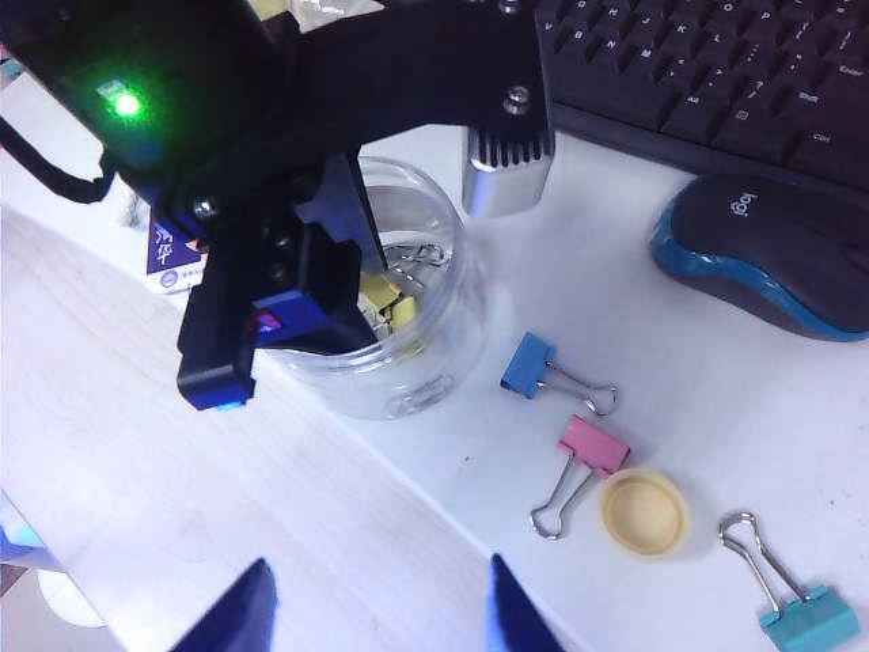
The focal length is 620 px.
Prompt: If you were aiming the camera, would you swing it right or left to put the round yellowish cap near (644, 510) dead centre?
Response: right

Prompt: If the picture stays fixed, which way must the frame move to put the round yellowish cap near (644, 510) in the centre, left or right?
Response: right

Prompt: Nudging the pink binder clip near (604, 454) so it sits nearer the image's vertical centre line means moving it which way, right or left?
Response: left

